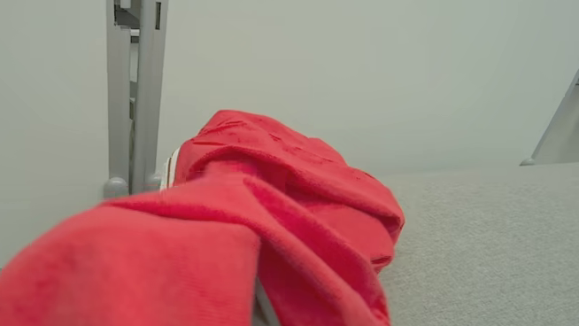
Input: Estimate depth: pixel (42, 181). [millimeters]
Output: That's 640 millimeters.
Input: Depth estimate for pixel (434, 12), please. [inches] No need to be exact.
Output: Estimated at 34 inches.
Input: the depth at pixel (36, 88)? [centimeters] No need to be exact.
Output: Its depth is about 59 centimeters.
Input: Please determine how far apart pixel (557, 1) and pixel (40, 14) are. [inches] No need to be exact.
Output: Somewhere around 36 inches.
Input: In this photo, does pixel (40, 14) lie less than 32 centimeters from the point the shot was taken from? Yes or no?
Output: no
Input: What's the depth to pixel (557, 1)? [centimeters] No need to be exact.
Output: The camera is 98 centimeters from pixel (557, 1).
